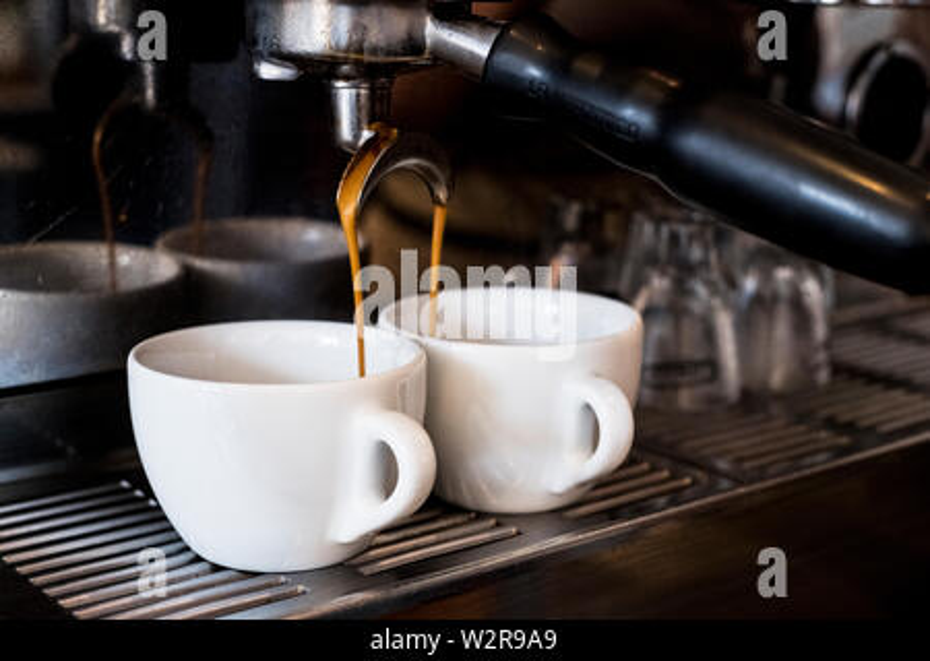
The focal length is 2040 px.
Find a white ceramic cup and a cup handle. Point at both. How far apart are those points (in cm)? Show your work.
White ceramic cup: pixel (282, 438), depth ≈ 56.8 cm
Cup handle: pixel (368, 476), depth ≈ 58.1 cm
Gap in the image plane ≈ 2.6 cm
Depth gap = 58.1 − 56.8 = 1.3 cm
Distance = √(gap in the image plane² + depth gap²) = √(2.6² + 1.3²) = 2.9 cm
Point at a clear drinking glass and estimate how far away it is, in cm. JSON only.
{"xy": [687, 321], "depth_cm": 79.0}
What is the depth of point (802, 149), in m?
0.52
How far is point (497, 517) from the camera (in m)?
0.64
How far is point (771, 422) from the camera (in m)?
0.75
